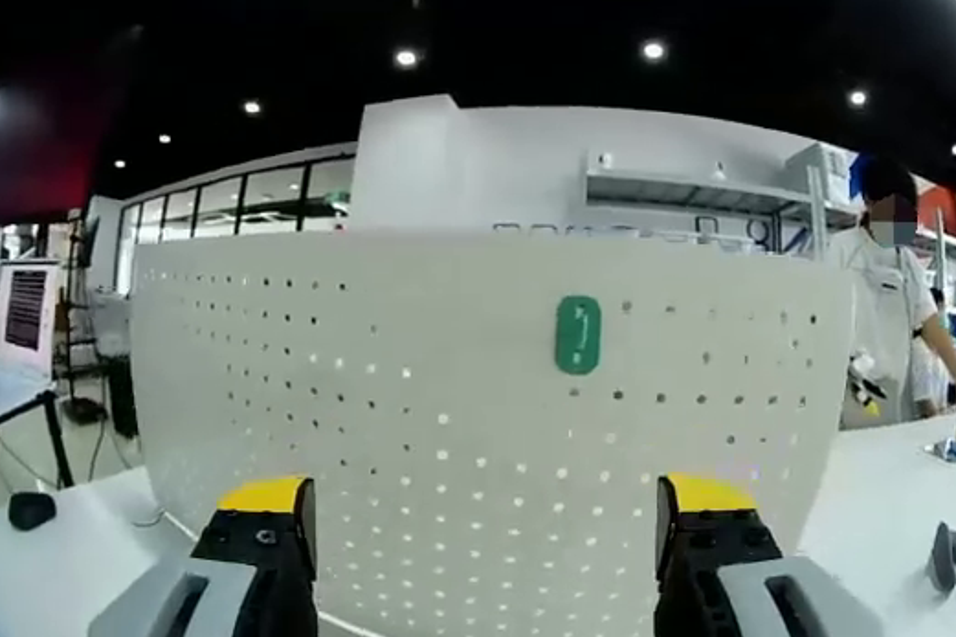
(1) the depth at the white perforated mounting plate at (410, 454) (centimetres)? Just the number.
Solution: 24.1
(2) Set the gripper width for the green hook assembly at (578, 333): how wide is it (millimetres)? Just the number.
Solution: 26
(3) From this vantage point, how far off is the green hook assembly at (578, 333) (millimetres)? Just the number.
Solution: 215
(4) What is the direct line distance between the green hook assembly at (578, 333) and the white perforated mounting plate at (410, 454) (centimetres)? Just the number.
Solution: 13.5
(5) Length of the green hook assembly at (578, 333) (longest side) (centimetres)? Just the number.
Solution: 4.5
